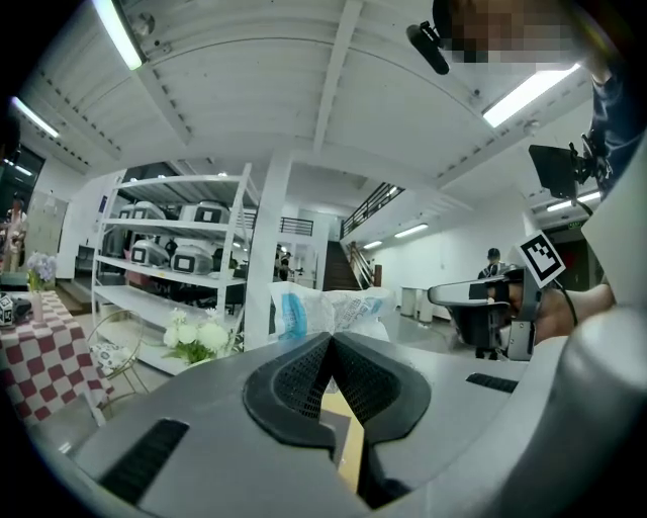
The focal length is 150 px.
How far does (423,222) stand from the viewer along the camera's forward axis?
381.0cm

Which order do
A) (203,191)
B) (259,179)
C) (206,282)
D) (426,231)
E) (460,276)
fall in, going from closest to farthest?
(206,282) → (203,191) → (460,276) → (426,231) → (259,179)

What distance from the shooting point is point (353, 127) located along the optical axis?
58.64 inches

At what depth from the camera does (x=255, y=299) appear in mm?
1435

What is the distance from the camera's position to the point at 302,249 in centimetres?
696.4

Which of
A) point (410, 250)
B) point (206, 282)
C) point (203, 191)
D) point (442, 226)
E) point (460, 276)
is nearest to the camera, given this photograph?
point (206, 282)

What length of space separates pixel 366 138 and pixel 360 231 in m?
3.666

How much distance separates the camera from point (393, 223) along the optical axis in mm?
4148

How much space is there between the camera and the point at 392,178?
6.327 ft

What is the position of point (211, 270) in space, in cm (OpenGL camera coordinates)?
(-114.5, -12.0, -132.1)

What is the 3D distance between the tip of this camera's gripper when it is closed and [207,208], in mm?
1501

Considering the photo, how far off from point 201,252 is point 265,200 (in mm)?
826

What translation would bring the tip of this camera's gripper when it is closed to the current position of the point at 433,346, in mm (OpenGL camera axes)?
(1675, -1337, -1827)

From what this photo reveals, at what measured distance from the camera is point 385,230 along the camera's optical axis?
484.3cm

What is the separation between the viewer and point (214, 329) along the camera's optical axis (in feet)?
0.914

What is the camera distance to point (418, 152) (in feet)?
5.482

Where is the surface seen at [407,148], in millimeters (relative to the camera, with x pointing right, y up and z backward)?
(1085, 1476, -1643)

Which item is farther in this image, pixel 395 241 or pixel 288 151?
pixel 395 241

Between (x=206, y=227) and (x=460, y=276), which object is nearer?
(x=206, y=227)

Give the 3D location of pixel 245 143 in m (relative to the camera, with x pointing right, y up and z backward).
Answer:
(-1.057, 1.504, -1.577)

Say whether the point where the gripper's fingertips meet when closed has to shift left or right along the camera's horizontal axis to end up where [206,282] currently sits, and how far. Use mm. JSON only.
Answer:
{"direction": "left", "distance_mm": 877}

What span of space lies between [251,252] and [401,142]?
7.378ft

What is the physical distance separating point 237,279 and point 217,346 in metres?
1.250

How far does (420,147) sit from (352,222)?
4.971m

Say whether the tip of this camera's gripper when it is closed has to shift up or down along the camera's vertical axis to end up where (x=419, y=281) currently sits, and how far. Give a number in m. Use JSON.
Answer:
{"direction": "down", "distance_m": 0.585}

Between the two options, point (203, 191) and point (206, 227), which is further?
point (203, 191)

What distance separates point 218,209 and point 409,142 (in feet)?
7.543
